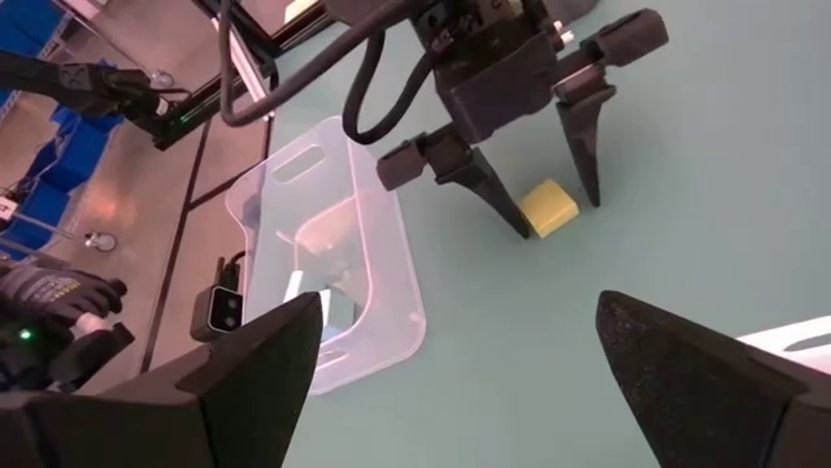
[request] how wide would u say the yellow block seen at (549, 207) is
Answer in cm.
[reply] 3.1 cm
